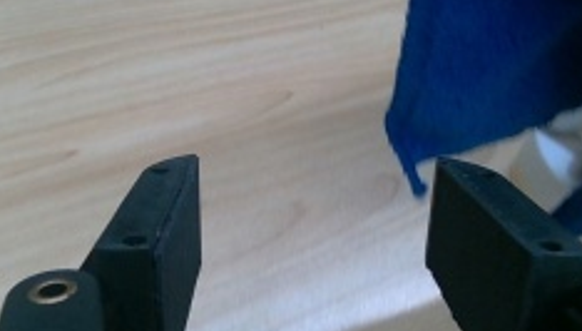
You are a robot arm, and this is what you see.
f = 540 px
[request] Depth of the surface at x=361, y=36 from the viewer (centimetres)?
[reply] 29.0 centimeters
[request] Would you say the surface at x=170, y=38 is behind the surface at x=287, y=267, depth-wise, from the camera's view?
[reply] yes
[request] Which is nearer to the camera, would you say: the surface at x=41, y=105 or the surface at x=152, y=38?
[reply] the surface at x=41, y=105
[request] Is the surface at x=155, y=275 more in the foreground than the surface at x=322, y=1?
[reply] yes
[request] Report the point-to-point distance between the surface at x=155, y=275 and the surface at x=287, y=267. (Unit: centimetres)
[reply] 12.0 centimeters
